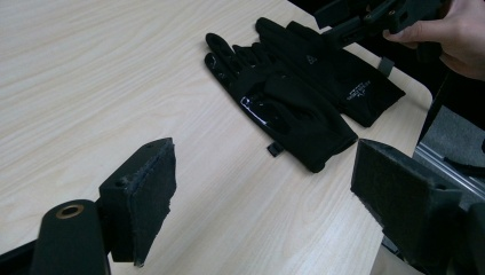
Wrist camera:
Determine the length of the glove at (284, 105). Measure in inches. around 8.3 in
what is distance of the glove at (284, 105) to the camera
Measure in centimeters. I'd say 28.5 cm.
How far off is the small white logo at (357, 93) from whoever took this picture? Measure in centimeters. Maybe 32.1 cm.
